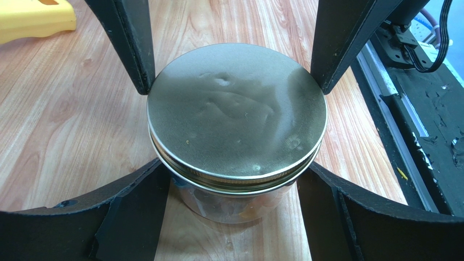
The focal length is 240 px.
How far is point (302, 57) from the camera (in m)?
0.26
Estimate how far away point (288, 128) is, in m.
0.10
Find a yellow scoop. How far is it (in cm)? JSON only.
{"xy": [33, 18], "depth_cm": 17.0}
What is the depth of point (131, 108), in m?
0.17
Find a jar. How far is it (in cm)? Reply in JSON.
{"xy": [237, 108], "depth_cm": 10.2}
